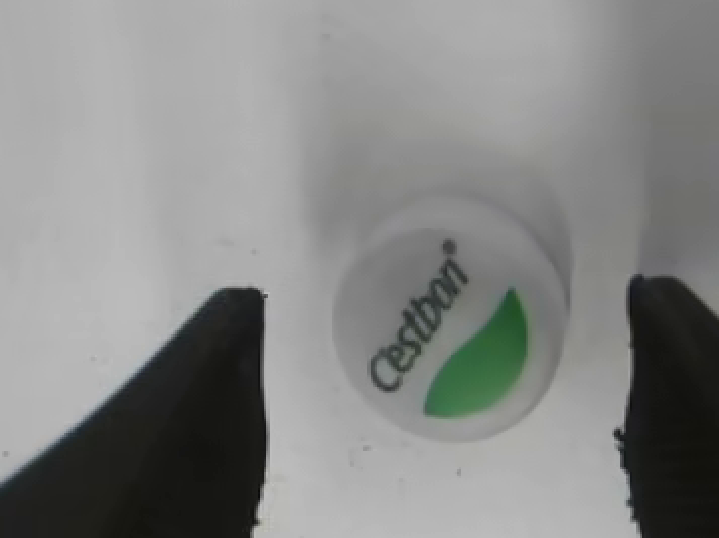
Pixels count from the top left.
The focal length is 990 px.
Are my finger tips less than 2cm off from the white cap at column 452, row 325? yes
